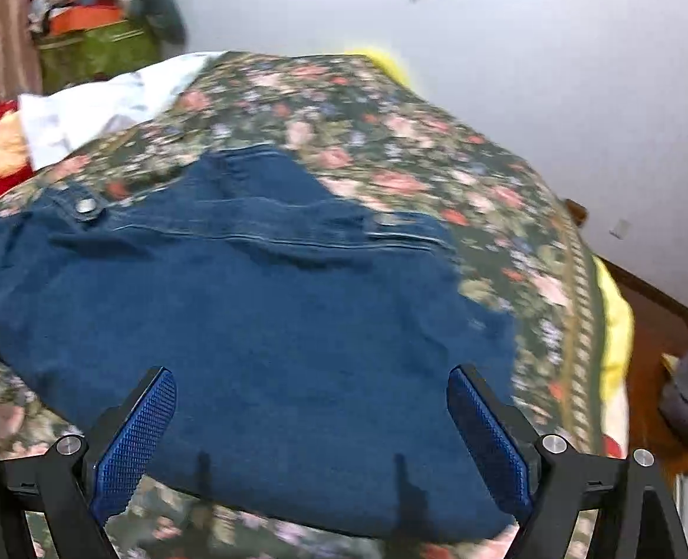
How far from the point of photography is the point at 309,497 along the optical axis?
6.86 inches

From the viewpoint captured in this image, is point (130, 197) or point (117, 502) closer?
point (117, 502)

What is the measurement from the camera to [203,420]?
0.657ft

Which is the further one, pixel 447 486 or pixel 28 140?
pixel 28 140

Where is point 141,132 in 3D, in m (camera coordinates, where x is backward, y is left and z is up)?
(-0.441, 0.295, 0.216)

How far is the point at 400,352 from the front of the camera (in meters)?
0.230

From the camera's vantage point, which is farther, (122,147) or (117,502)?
(122,147)

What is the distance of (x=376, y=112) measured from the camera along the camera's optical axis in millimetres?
568

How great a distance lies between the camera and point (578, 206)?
72.1 cm

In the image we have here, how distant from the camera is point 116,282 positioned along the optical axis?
263mm

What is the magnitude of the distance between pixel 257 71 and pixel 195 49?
3.603 ft

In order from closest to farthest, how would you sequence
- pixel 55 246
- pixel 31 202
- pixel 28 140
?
1. pixel 55 246
2. pixel 31 202
3. pixel 28 140

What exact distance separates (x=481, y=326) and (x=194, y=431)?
0.217 metres

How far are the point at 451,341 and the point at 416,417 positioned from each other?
2.46 inches

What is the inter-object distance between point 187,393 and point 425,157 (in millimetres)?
470

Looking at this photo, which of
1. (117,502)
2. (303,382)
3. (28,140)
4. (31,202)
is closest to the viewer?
(117,502)

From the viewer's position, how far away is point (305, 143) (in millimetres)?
520

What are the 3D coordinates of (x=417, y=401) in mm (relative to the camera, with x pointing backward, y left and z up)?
(-211, -46, -75)

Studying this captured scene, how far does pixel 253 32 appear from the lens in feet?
4.015

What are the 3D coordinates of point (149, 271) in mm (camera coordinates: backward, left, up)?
(-269, 161, 6)

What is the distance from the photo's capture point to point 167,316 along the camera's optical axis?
24.8 cm

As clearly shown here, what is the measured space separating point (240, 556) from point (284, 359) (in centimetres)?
13.0

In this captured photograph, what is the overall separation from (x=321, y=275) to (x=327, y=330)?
0.046 m
